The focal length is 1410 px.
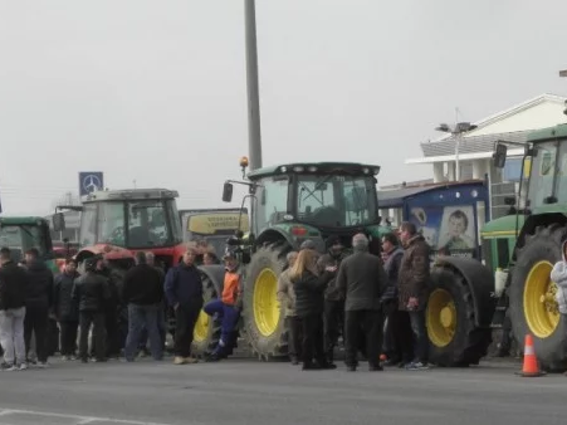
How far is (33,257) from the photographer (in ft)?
73.4

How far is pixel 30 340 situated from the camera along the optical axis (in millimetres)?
23248

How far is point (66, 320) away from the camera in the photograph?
931 inches

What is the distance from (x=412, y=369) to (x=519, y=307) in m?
1.86

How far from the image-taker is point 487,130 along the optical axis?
68.3 metres

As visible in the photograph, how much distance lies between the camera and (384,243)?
19.5 metres

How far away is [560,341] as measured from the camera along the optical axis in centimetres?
1647

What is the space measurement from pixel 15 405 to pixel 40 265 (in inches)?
286

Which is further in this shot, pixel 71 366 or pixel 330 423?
pixel 71 366

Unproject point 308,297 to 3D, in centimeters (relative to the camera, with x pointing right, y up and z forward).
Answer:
(34, -114, 1891)

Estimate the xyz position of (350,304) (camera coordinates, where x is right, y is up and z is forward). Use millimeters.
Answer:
(860, -1193, 18172)

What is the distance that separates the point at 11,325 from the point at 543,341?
869 centimetres

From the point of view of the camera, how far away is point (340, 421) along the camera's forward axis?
40.8ft

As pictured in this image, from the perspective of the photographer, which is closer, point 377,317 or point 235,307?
point 377,317

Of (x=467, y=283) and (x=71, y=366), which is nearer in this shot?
(x=467, y=283)

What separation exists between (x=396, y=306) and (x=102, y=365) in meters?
5.57

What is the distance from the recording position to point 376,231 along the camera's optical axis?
70.2 feet

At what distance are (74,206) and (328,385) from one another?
13.8 m

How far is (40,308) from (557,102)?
153ft

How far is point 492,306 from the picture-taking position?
1797 centimetres

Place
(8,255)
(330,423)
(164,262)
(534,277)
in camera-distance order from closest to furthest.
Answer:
(330,423), (534,277), (8,255), (164,262)

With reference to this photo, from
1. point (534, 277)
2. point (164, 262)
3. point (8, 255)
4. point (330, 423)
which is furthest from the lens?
point (164, 262)

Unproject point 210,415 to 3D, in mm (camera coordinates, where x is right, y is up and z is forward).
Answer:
(-692, -1926, 13351)
